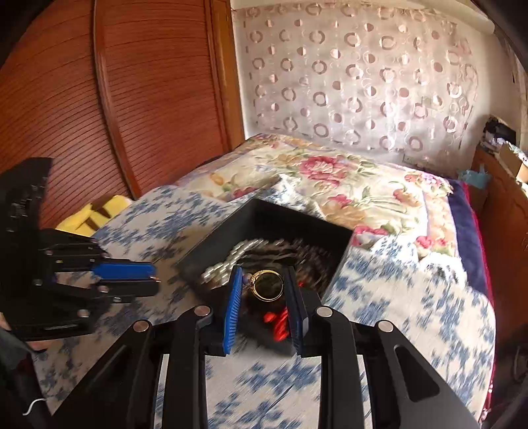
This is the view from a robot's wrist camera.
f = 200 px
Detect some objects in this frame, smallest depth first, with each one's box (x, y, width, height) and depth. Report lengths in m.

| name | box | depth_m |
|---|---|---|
| black open box | [178, 198, 174, 157] | 0.254 |
| floral bedspread | [178, 134, 279, 121] | 0.849 |

